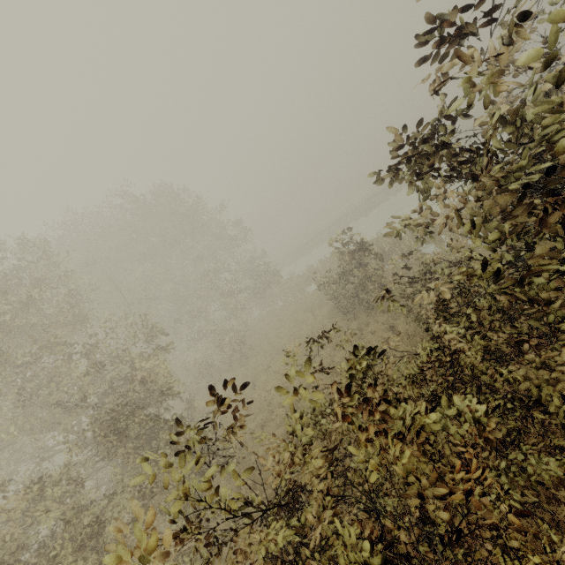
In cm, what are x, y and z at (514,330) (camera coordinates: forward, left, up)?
(415, -340, -71)

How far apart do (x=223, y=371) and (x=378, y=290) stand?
13461 mm

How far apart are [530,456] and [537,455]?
0.45 m

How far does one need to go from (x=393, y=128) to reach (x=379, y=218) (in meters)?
32.5

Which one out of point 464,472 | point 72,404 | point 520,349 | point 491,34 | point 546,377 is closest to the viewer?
point 464,472

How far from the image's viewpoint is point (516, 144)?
274 centimetres

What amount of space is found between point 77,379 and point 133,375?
1632 millimetres

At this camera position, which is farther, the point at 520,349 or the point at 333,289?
the point at 333,289

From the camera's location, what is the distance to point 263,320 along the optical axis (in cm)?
2517

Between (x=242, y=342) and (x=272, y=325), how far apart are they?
140 inches

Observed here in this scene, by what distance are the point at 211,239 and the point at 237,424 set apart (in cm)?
1637

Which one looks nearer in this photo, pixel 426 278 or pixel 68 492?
pixel 68 492

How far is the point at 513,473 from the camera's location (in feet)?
10.6

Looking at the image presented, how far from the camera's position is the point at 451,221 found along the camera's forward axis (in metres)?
3.36

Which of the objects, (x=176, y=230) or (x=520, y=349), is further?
(x=176, y=230)

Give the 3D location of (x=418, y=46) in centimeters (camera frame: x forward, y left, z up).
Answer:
(287, -139, 240)

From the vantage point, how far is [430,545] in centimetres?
225

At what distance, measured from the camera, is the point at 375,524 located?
633 centimetres

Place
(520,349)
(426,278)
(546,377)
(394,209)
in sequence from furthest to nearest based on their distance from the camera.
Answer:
(394,209) > (426,278) > (520,349) > (546,377)

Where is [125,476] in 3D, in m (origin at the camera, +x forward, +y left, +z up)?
(8.49, 4.71, -5.83)

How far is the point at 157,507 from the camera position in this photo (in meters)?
7.66

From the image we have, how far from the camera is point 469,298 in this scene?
16.8 ft
